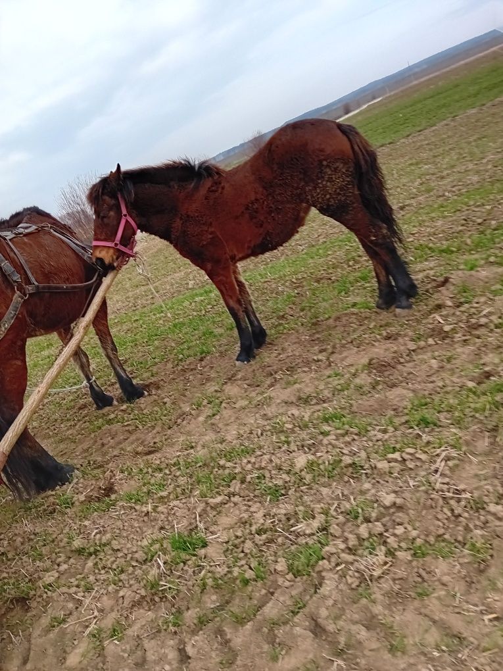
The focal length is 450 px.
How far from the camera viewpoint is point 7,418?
362cm

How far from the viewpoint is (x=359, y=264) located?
702 centimetres

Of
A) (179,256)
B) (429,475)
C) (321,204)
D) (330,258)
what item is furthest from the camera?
(179,256)

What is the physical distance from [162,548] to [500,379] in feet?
8.47

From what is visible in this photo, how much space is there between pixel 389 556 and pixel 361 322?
10.1ft

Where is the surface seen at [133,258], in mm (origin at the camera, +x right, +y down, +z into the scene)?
(-1370, -887, 5188)

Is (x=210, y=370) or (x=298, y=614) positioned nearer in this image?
(x=298, y=614)

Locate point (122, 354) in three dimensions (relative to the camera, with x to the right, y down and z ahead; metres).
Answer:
(-2.10, 0.31, 7.30)

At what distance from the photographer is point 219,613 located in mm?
2273

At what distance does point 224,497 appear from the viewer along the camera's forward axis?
3.06m

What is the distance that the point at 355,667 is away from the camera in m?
1.82

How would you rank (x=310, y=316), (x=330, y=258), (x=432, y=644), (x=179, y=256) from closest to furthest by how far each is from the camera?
(x=432, y=644) < (x=310, y=316) < (x=330, y=258) < (x=179, y=256)

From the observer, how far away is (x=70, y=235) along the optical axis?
515cm

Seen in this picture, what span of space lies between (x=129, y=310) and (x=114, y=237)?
630 centimetres

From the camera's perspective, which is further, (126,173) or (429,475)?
(126,173)

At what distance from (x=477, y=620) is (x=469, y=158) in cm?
1224

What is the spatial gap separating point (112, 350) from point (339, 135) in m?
3.58

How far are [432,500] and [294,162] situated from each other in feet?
12.1

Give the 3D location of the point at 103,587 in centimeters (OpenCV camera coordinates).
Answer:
(-90, 152, 271)

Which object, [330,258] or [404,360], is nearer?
[404,360]

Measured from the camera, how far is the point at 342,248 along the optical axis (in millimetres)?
8391

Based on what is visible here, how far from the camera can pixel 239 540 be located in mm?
2662

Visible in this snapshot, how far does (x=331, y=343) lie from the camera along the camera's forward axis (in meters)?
4.80
